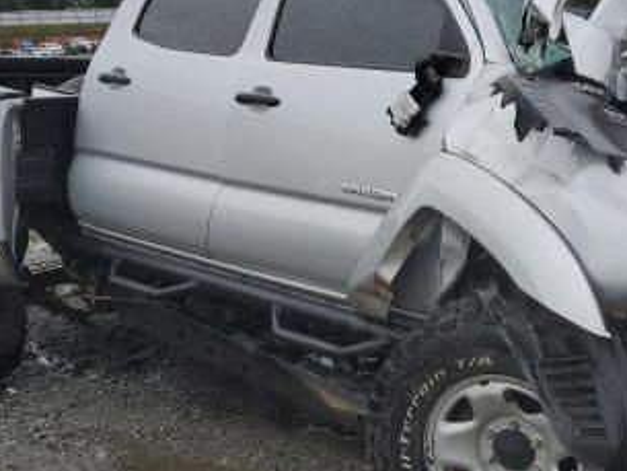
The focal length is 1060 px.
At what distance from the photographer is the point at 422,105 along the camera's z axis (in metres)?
3.49

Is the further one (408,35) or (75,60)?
(75,60)

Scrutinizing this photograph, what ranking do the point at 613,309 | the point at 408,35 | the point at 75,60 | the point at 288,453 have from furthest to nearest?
1. the point at 75,60
2. the point at 288,453
3. the point at 408,35
4. the point at 613,309

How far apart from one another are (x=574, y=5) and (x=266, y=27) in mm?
1353

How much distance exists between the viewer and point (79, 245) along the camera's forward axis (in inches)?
200

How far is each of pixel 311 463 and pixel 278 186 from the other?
3.86 feet

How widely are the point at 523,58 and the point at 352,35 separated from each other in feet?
2.37

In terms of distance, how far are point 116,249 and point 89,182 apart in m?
0.33

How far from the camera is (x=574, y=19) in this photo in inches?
123

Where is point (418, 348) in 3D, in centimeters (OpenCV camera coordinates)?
(32, 35, 323)

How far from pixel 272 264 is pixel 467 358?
3.88ft

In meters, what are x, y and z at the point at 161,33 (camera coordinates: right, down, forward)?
(-0.66, -0.88, 4.74)

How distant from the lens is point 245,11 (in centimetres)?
437

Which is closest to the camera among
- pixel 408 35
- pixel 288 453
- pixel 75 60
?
pixel 408 35

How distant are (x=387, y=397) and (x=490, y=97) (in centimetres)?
98

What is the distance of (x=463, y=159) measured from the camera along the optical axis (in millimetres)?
3168

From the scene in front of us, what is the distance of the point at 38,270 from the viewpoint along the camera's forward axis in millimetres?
5099

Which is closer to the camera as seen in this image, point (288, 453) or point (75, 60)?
point (288, 453)

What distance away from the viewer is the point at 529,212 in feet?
9.62

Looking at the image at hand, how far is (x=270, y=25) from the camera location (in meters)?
4.22

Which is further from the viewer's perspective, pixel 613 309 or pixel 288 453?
pixel 288 453

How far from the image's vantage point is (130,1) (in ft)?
16.4

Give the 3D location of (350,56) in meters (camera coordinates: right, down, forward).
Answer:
(0.14, -0.65, 3.90)
